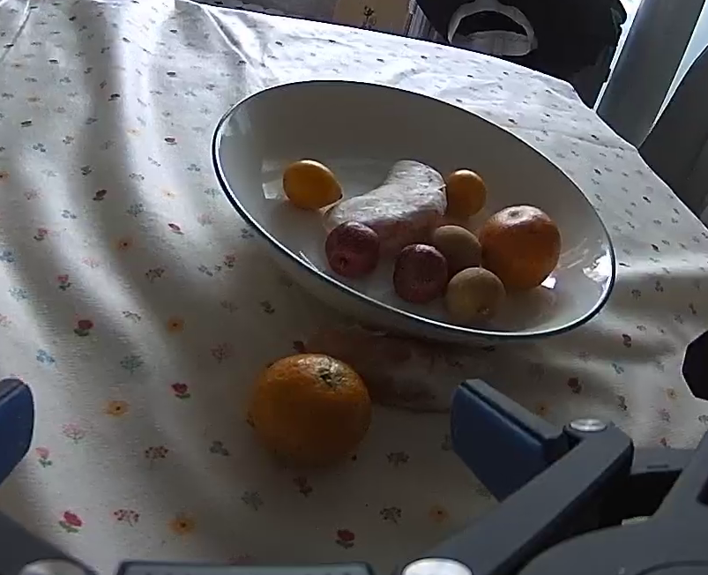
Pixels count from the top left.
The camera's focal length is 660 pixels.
The range from the camera to the spot at pixel <616, 79> is 132.8 cm.
Of the spot at pixel <298, 375> and the spot at pixel <319, 251>, the lower depth value goes to the spot at pixel <298, 375>.
The spot at pixel <544, 171> appears at a camera distance of 37.2 cm.
distance from the spot at pixel <693, 108> to the spot at pixel <544, 171> is roughly 105.9 cm
